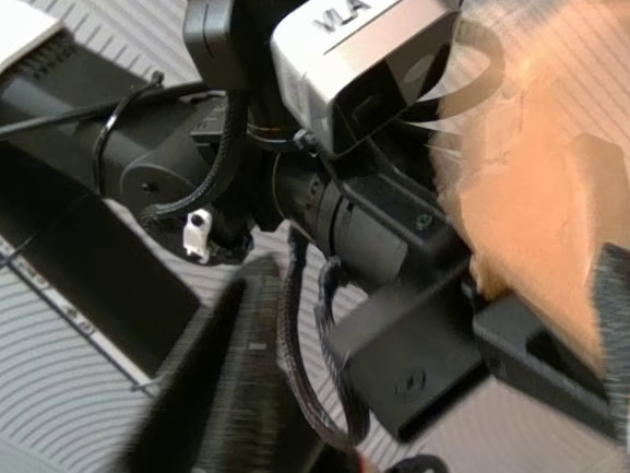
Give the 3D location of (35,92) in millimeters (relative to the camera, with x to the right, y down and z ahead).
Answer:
(-134, -69, 357)

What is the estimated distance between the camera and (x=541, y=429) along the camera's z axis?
2.454ft

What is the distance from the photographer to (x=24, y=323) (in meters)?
0.692

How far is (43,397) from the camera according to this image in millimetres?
727

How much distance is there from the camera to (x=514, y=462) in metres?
0.765

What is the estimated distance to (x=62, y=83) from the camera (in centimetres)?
35.9

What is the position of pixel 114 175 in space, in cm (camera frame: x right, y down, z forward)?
(-9.2, -2.8, 33.8)

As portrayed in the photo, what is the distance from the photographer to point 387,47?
235mm

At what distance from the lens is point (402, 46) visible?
0.236 m

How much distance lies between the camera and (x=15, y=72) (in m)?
0.364

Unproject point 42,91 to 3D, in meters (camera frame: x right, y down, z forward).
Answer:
(-0.130, -0.069, 0.356)

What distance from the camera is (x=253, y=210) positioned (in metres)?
0.332
